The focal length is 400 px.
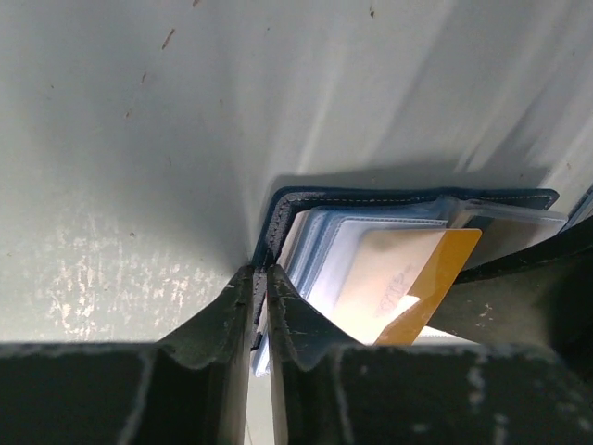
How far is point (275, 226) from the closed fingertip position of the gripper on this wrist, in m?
0.020

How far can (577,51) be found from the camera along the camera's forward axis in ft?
0.521

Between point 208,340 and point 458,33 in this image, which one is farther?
point 458,33

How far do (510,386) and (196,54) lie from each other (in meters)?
0.089

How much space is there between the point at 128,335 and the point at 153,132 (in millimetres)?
81

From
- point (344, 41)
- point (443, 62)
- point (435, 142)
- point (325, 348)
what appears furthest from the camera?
point (435, 142)

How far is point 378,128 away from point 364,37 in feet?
0.105

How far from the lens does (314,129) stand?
12.3cm

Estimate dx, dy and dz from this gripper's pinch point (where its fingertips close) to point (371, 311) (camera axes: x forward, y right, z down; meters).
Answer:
(0.032, 0.048, 0.020)

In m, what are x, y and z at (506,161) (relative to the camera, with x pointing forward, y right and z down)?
(0.184, 0.092, -0.027)

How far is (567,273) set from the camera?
0.162 m

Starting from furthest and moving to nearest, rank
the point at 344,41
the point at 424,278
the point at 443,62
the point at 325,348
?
the point at 424,278 > the point at 443,62 > the point at 344,41 > the point at 325,348

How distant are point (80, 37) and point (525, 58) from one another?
0.145 metres

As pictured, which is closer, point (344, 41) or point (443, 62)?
point (344, 41)

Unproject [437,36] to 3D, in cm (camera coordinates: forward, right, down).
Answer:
(12.3, 4.2, -5.6)

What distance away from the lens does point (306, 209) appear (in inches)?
5.65

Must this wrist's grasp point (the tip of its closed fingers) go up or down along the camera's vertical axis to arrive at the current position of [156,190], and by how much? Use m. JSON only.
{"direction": "up", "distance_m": 0.028}

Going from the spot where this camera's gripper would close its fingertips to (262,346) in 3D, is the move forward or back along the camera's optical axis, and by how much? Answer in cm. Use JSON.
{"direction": "forward", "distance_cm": 3.3}

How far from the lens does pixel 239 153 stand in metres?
0.116

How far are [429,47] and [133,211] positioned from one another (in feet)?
0.332

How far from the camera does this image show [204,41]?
0.092 m

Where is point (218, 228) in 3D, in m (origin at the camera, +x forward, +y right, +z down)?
(0.130, -0.026, 0.002)

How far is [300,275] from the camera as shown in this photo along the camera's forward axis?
15.1cm

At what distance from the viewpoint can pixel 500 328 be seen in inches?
7.57

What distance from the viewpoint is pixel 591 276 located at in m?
0.160

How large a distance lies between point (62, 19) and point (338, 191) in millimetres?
98

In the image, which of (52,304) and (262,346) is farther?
(262,346)
